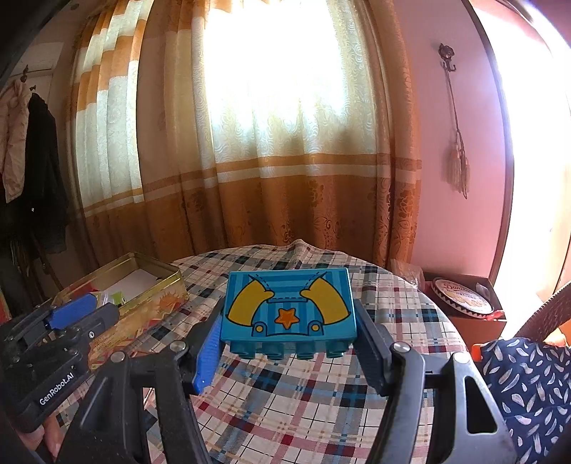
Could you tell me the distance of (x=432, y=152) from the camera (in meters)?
0.576

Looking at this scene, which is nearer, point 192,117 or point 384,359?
point 384,359

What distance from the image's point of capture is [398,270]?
580mm

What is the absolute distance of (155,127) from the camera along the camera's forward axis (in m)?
0.603

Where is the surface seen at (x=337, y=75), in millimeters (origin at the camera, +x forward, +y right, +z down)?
(517, 152, -528)

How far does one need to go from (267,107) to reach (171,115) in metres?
0.377

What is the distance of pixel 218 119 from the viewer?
0.602 metres

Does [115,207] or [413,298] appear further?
[115,207]

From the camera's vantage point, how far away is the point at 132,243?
0.923 meters

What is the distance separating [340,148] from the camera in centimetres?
61.6

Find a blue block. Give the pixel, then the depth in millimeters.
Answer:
[289, 303], 101 millimeters

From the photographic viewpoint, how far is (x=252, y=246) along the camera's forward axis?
46.8cm

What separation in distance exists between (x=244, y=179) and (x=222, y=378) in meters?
0.618

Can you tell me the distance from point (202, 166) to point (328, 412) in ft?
2.460

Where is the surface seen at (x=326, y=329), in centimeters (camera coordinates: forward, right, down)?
(9.2, 1.7, 3.7)

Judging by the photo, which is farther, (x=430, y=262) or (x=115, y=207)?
(x=115, y=207)

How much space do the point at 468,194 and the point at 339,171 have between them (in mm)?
501

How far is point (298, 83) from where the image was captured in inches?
20.35
